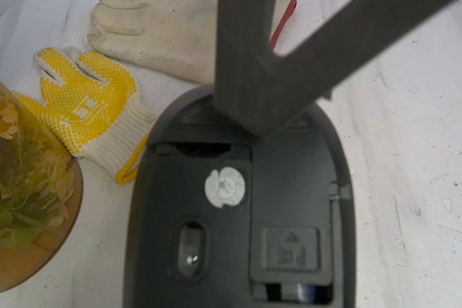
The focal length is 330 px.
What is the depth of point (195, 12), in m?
0.379
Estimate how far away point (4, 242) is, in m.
0.245
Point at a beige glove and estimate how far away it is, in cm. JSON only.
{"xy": [153, 19], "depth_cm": 38.7}
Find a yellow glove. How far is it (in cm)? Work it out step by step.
Location: (91, 110)
Edge pixels: (66, 146), (117, 63)
Span in the image = sqrt((117 - 66)**2 + (146 - 63)**2) = 97 px
Physical span ~ 10.5 cm
Depth = focal length * physical span / span in the image = 330 * 10.5 / 97 = 35.7 cm
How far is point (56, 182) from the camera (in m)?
0.280
